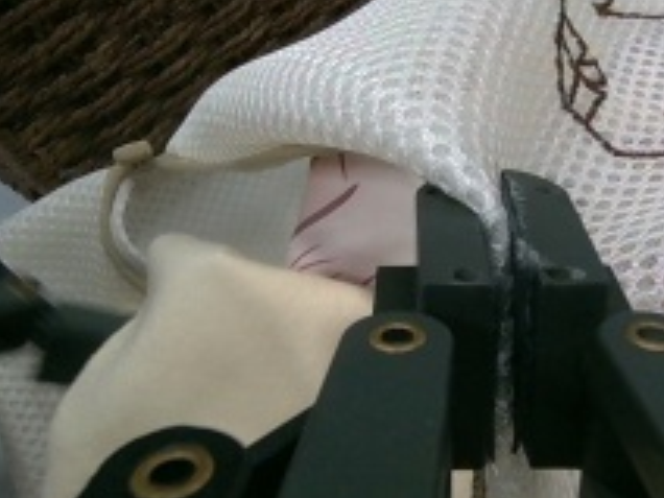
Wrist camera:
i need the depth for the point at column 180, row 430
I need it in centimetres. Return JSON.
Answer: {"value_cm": 6.6}
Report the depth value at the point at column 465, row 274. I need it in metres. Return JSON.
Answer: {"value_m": 0.082}
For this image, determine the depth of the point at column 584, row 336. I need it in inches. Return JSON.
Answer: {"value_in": 3.0}
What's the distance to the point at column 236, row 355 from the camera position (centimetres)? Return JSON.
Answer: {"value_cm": 12.6}
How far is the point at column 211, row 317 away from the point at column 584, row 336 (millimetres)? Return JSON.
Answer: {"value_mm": 75}
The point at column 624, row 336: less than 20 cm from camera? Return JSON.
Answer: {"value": true}
